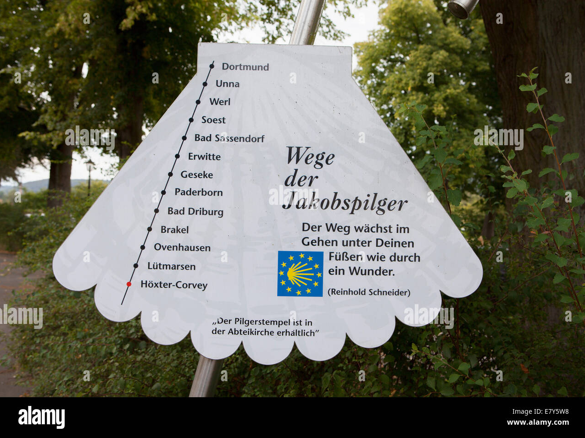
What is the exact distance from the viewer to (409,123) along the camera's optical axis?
721 inches

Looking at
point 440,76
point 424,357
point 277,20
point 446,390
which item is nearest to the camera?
point 446,390

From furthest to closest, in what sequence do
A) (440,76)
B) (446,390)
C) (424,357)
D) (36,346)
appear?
(440,76) > (36,346) > (424,357) > (446,390)

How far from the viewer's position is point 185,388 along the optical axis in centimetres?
398

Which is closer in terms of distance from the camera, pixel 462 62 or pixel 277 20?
pixel 277 20

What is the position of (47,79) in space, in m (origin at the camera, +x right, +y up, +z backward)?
(-6.22, 3.57, -12.42)

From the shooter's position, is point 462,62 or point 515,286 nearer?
point 515,286

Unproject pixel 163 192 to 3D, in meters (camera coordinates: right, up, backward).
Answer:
(-0.75, 0.15, -2.83)

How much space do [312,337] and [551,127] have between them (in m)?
1.80

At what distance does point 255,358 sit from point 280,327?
217 millimetres

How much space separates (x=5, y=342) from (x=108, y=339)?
12.2 ft

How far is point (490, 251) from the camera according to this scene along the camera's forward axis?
3657 mm

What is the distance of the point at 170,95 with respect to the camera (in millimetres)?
12414

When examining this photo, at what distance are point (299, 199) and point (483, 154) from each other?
2087 millimetres

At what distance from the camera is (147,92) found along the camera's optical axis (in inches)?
469

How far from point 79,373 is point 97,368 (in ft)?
1.23

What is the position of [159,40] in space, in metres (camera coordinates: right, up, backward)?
(-3.23, 4.35, -11.85)

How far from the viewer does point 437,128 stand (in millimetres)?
2873

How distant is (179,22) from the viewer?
1198 centimetres

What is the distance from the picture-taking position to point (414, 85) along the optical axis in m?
19.4

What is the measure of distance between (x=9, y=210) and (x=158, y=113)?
13021mm

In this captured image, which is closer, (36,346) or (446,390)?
(446,390)

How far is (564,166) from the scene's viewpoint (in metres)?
4.70
